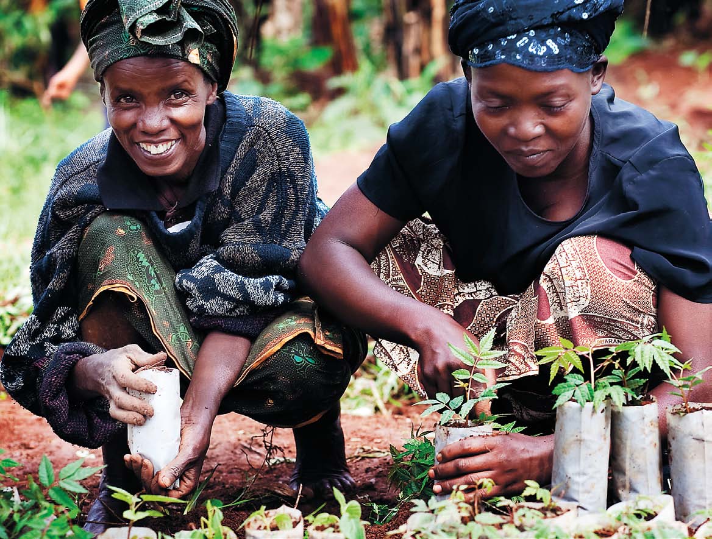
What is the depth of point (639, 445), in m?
2.105
